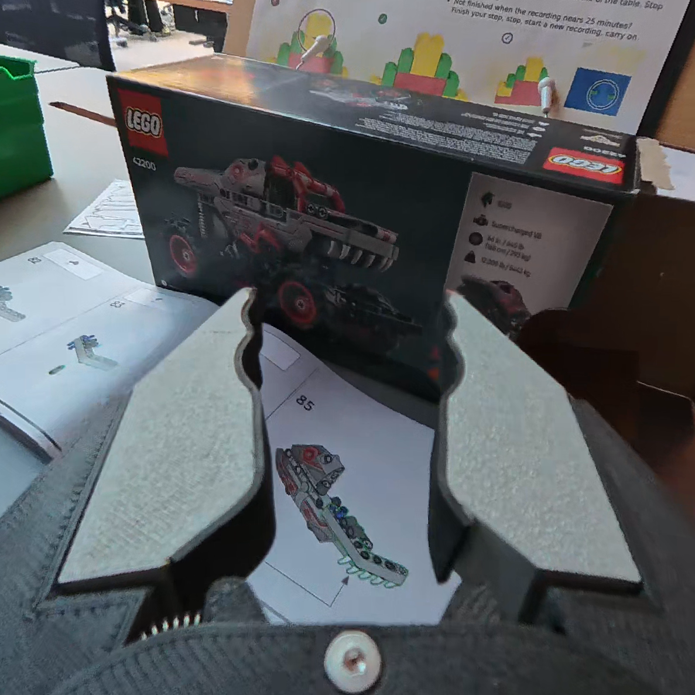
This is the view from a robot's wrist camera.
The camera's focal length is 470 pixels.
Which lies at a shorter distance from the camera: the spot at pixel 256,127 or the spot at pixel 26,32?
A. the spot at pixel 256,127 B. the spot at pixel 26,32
A
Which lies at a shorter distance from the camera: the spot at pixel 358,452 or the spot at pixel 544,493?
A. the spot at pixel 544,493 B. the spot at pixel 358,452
A
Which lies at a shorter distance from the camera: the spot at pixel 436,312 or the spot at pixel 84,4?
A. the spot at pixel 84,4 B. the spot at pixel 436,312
B
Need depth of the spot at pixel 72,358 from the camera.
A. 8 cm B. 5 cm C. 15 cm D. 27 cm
D
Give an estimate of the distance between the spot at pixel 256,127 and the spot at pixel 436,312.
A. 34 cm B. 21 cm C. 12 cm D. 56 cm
C
